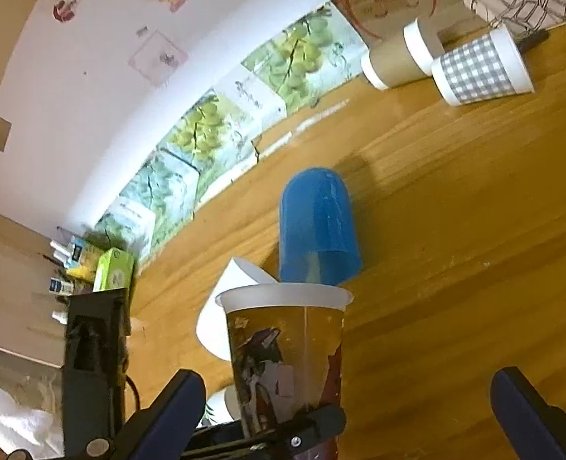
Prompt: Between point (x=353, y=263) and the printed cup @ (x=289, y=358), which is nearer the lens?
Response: The printed cup @ (x=289, y=358).

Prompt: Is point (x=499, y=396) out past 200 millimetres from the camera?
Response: No.

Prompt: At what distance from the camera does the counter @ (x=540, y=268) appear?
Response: 188 millimetres.

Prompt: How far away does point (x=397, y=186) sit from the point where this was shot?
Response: 307 millimetres.

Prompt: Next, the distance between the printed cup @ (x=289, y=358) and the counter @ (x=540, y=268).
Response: 180 millimetres.

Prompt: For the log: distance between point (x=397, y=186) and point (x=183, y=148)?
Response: 410 millimetres.

